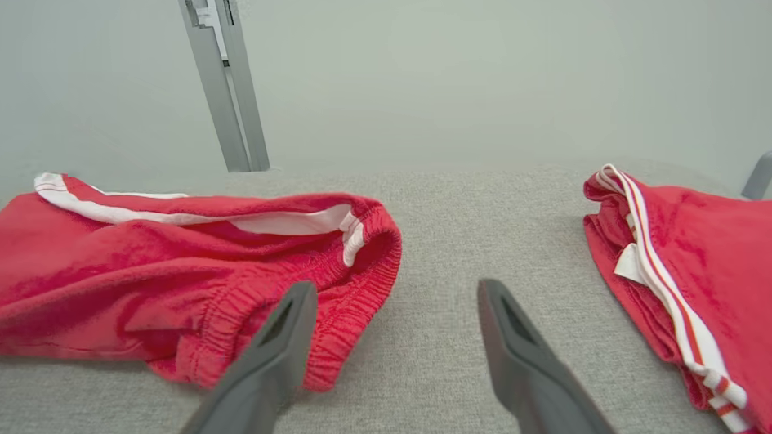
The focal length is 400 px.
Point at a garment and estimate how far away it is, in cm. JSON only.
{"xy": [128, 285], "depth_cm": 18.1}
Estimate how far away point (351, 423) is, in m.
0.179
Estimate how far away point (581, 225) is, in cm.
30.4
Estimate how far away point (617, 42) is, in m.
0.624
